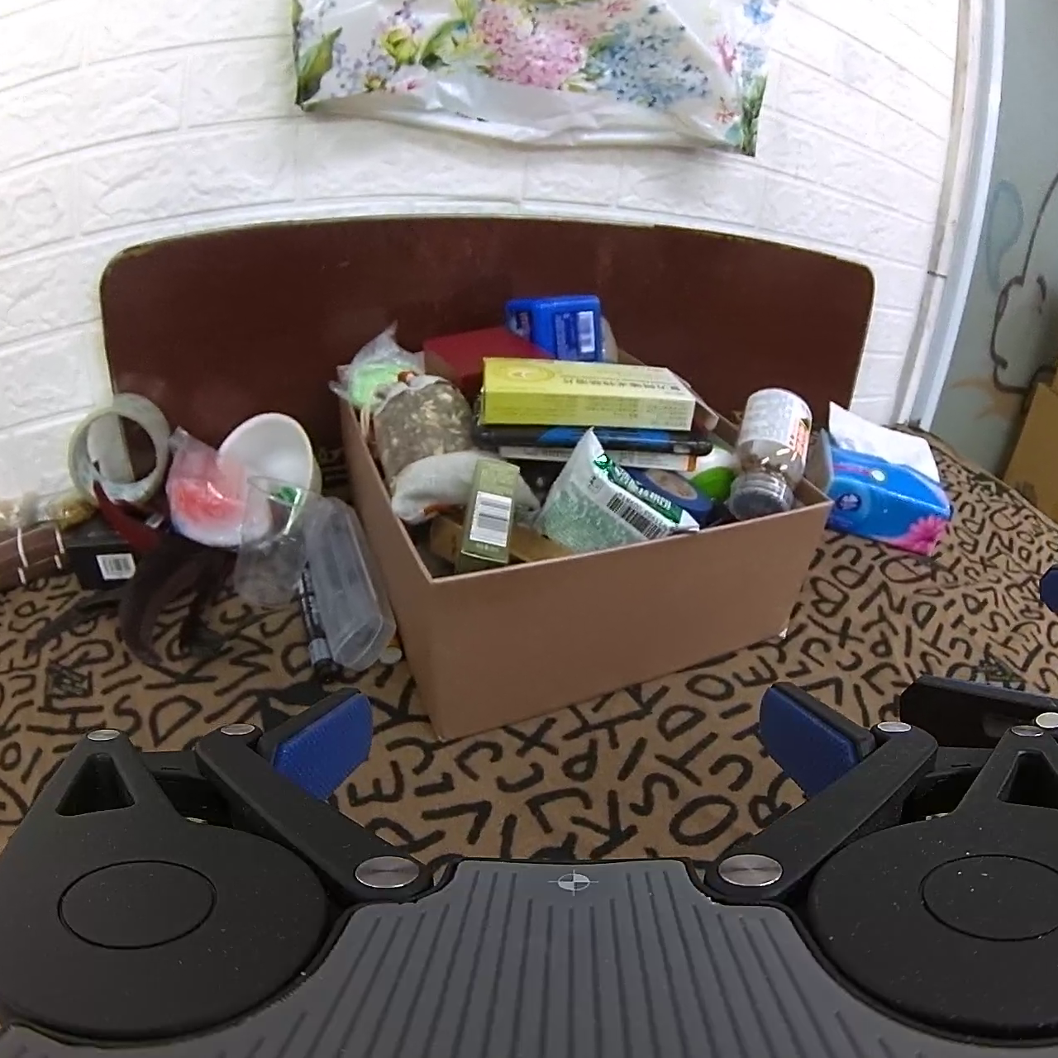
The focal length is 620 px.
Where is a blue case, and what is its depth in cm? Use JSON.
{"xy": [555, 322], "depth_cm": 42.6}
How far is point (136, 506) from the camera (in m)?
0.410
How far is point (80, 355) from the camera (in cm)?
38.8
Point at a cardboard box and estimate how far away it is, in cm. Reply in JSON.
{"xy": [611, 611], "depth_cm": 33.3}
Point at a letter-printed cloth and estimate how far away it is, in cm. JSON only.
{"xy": [626, 810], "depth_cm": 30.9}
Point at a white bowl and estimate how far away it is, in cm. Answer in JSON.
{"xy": [270, 459], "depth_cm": 48.7}
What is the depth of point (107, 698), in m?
0.313
